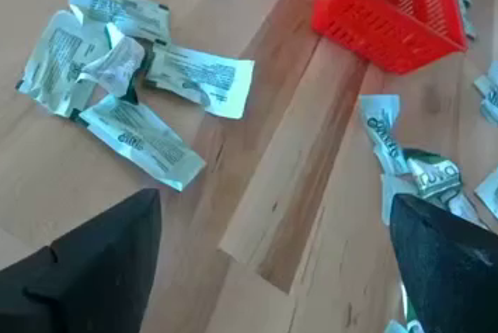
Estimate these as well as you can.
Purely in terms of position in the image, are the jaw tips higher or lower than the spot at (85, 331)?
Higher.
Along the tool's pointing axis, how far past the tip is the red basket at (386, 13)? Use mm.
231 mm.
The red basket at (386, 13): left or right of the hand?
Right.
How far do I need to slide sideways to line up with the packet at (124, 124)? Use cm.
Left 7.0 cm.
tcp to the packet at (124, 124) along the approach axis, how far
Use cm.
12.0 cm.
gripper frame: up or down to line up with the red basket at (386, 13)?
Up.
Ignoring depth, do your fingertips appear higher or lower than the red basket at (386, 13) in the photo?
Lower.
